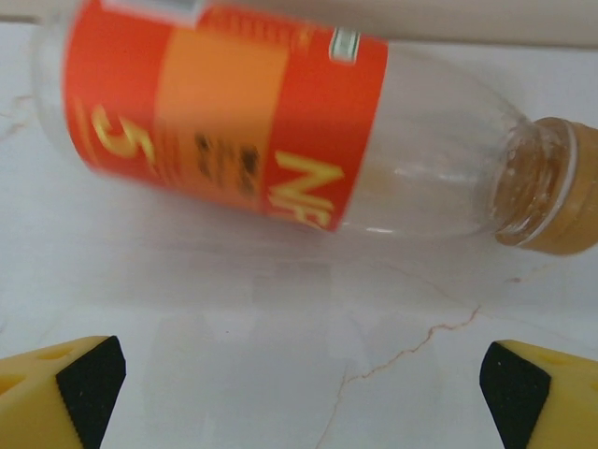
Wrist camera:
**If this photo were printed across a two-page spread, which page would the bottle at x=528, y=184 be on, left or right?**
right

**Which edge of the bottle at x=528, y=184, left or right as the camera sees it, should a person grab to hold it at the end farthest from the gripper?**
right

